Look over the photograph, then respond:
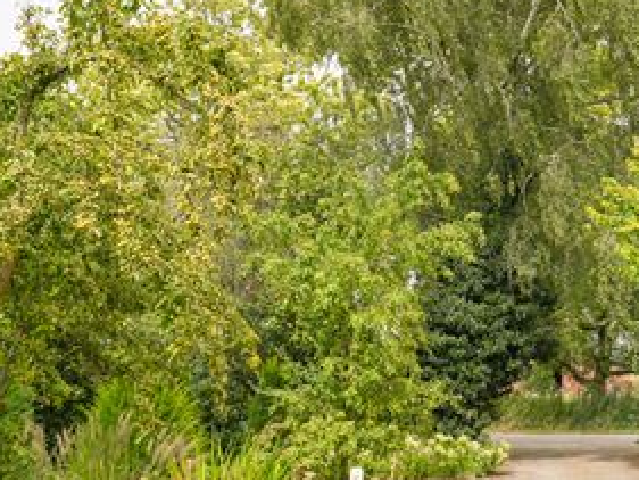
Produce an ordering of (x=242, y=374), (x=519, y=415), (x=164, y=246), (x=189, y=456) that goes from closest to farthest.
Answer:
1. (x=164, y=246)
2. (x=189, y=456)
3. (x=242, y=374)
4. (x=519, y=415)

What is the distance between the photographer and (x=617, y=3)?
2048cm

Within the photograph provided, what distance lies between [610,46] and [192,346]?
54.1 feet

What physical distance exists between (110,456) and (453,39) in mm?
13811

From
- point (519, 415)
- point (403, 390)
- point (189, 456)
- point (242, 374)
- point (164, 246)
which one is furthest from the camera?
point (519, 415)

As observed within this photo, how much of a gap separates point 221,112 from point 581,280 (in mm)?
15759

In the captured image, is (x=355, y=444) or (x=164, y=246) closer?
(x=164, y=246)

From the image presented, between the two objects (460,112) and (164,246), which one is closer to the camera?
(164,246)

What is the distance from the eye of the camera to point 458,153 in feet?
70.3

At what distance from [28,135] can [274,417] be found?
10722 millimetres

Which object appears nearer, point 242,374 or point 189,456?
point 189,456

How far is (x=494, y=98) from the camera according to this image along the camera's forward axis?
70.7 feet

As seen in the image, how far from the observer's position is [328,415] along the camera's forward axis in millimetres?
14899

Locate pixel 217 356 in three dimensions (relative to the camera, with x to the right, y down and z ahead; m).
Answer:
(-0.71, 0.80, 7.19)

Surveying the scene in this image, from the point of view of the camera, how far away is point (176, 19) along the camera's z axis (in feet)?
23.9

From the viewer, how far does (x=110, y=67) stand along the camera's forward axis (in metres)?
6.71

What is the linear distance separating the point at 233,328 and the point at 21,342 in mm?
1488

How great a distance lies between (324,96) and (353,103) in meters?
1.34

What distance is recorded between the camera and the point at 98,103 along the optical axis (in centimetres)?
735

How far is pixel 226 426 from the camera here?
715 inches

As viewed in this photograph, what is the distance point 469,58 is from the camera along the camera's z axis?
21.7 meters

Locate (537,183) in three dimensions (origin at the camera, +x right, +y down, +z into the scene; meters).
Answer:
(4.31, -1.09, 21.63)

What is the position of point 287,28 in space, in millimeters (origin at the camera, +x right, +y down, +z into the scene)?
(-692, -4291, 22028)
